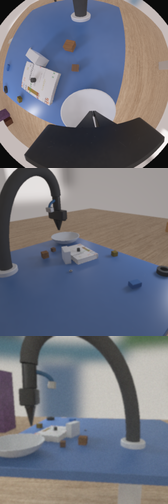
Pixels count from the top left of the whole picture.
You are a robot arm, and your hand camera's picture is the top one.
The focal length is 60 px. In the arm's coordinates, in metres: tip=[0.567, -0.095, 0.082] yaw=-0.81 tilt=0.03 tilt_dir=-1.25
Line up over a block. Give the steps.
Block: at (69, 45)
Where the gripper would land: (89, 98)
Offset right in the picture: about -0.057 m
Offset up in the picture: about 0.172 m
Picture right, in the arm's axes = (cos(yaw), sin(yaw)) = (cos(-0.81), sin(-0.81)) = (0.689, -0.724)
Picture up, in the arm's axes = (-sin(yaw), cos(yaw)) = (0.724, 0.689)
Move = offset right * picture right + offset up * picture up = -0.057 * (0.689, -0.724) + 0.172 * (0.724, 0.689) = (0.085, 0.160) m
Goal = tip + move = (0.567, -0.095) + (0.085, 0.160) = (0.652, 0.065) m
Distance to move = sqrt(0.085^2 + 0.160^2) = 0.181 m
Lined up before the move (within 0.02 m)? 0.181 >= 0.02, so no
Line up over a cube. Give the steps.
Cube: at (75, 67)
Where the gripper would land: (89, 98)
Offset right in the picture: about -0.041 m
Offset up in the picture: about 0.101 m
Picture right, in the arm's axes = (cos(yaw), sin(yaw)) = (cos(-0.81), sin(-0.81)) = (0.689, -0.724)
Picture up, in the arm's axes = (-sin(yaw), cos(yaw)) = (0.724, 0.689)
Move = offset right * picture right + offset up * picture up = -0.041 * (0.689, -0.724) + 0.101 * (0.724, 0.689) = (0.045, 0.099) m
Goal = tip + move = (0.567, -0.095) + (0.045, 0.099) = (0.612, 0.004) m
Distance to move = sqrt(0.045^2 + 0.099^2) = 0.109 m
Lined up before the move (within 0.02 m)? 0.109 >= 0.02, so no
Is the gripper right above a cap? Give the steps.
Cap: at (33, 80)
Where the gripper would land: (89, 98)
Offset right in the picture: about -0.188 m
Offset up in the picture: about 0.071 m
Picture right, in the arm's axes = (cos(yaw), sin(yaw)) = (cos(-0.81), sin(-0.81)) = (0.689, -0.724)
Picture up, in the arm's axes = (-sin(yaw), cos(yaw)) = (0.724, 0.689)
Move = offset right * picture right + offset up * picture up = -0.188 * (0.689, -0.724) + 0.071 * (0.724, 0.689) = (-0.078, 0.185) m
Goal = tip + move = (0.567, -0.095) + (-0.078, 0.185) = (0.489, 0.090) m
Distance to move = sqrt((-0.078)^2 + 0.185^2) = 0.201 m
Lined up (within 0.02 m)? 0.201 >= 0.02, so no
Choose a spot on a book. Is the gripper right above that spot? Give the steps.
Book: at (41, 82)
Where the gripper would land: (89, 98)
Offset right in the picture: about -0.159 m
Offset up in the picture: about 0.060 m
Picture right, in the arm's axes = (cos(yaw), sin(yaw)) = (cos(-0.81), sin(-0.81)) = (0.689, -0.724)
Picture up, in the arm's axes = (-sin(yaw), cos(yaw)) = (0.724, 0.689)
Move = offset right * picture right + offset up * picture up = -0.159 * (0.689, -0.724) + 0.060 * (0.724, 0.689) = (-0.066, 0.156) m
Goal = tip + move = (0.567, -0.095) + (-0.066, 0.156) = (0.501, 0.061) m
Distance to move = sqrt((-0.066)^2 + 0.156^2) = 0.169 m
Lined up (within 0.02 m)? 0.169 >= 0.02, so no
